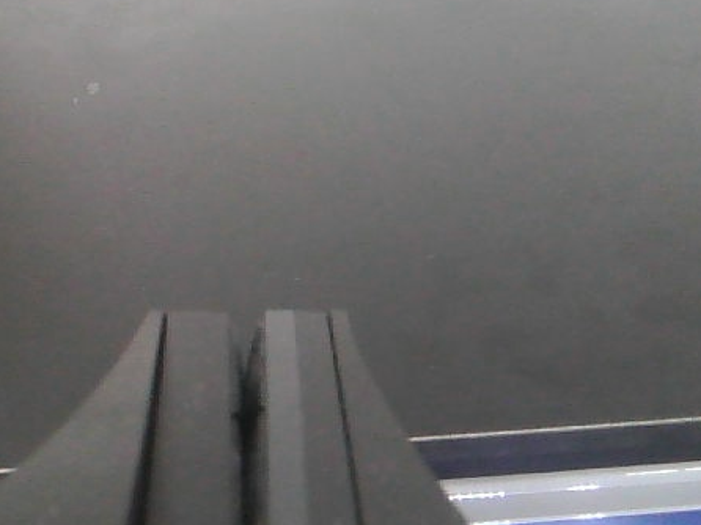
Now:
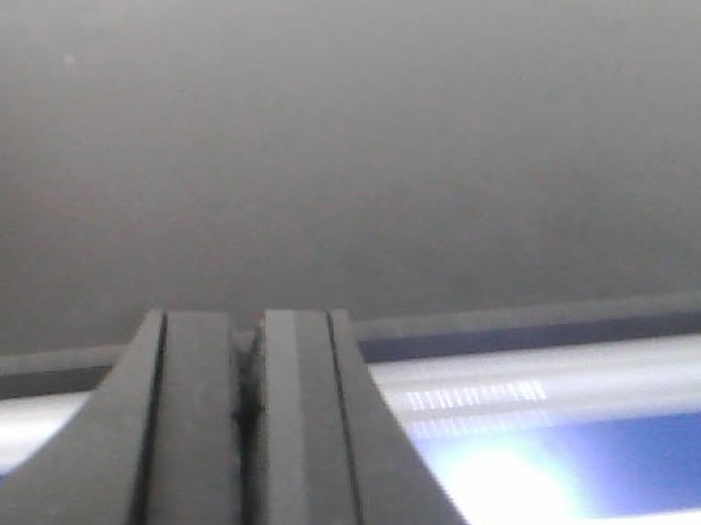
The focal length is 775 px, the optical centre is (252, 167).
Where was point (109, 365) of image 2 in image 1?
hidden
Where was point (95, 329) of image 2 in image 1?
hidden
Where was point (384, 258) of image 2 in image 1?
[451, 337]
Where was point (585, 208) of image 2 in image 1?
[679, 278]
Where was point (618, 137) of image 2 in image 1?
out of view
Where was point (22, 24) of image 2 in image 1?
[43, 45]
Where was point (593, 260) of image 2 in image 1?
[695, 345]
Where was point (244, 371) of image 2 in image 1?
on the gripper
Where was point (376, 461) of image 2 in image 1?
on the gripper
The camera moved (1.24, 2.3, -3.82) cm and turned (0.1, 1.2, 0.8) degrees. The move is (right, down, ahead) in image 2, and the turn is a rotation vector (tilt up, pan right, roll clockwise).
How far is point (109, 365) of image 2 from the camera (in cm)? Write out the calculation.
Same point in image 1: hidden, so can't triangulate
Depth by eye ≈ 28.7 cm
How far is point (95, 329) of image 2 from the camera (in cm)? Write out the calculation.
Same point in image 1: hidden, so can't triangulate
Depth by eye ≈ 30.0 cm
